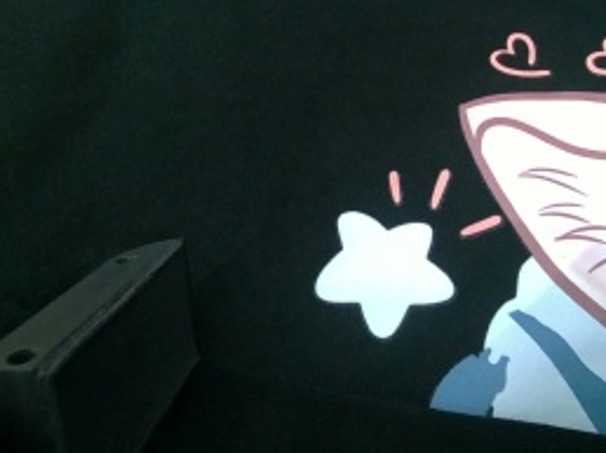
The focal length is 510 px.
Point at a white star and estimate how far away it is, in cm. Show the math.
Pixel: (379, 275)
Opposite edges: (335, 257), (450, 297)
Size in the image = √((450 − 335)² + (297 − 257)²) = 122 px
Actual size ≈ 2.2 cm
Distance from the camera = focal length × actual size / size in the image = 510 × 2.2 / 122 = 9.2 cm
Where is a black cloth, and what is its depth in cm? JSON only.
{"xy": [146, 92], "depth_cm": 10.4}
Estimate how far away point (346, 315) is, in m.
0.089
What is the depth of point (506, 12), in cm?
12.2
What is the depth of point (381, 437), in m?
0.081
